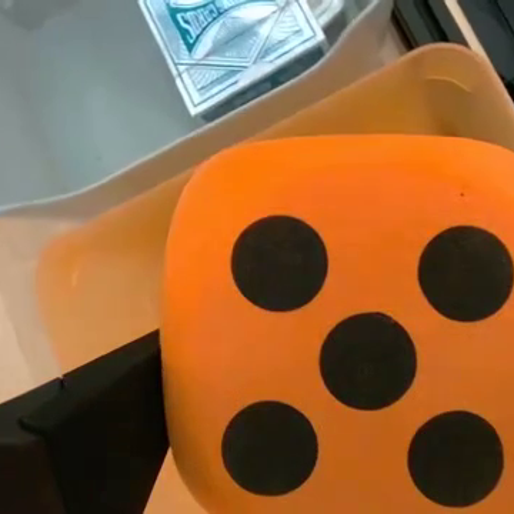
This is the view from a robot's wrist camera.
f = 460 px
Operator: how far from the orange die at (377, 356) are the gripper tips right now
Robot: about 0.03 m
